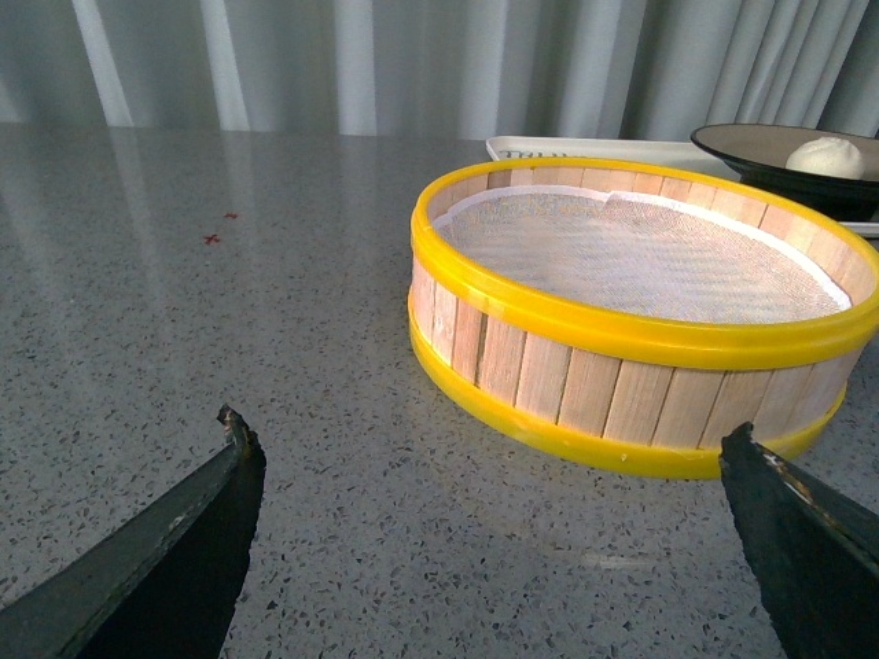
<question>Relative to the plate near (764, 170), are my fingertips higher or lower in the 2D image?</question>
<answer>lower</answer>
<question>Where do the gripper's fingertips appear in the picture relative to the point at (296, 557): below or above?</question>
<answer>above</answer>
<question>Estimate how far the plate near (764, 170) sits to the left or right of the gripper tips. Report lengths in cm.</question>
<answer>right: 22.8 cm</answer>
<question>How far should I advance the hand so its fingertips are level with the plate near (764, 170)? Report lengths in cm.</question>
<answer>32.4 cm</answer>
